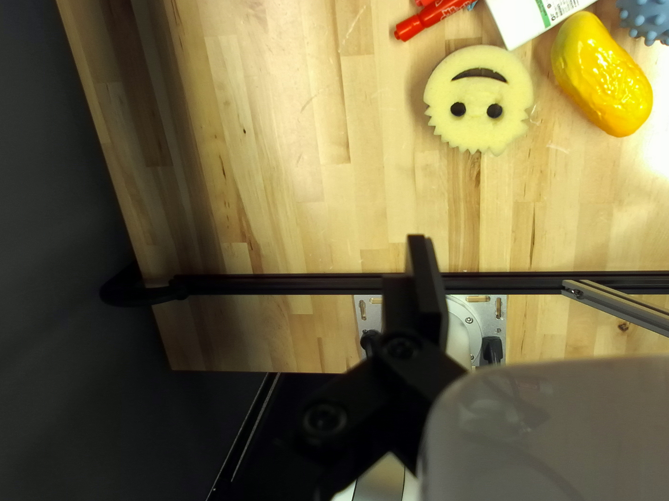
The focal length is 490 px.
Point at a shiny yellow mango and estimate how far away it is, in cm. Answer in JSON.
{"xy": [602, 80], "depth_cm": 43.7}
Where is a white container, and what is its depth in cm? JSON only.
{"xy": [515, 21], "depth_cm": 44.0}
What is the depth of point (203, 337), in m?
0.689
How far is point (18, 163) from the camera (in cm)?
50.9
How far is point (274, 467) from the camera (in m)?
0.087
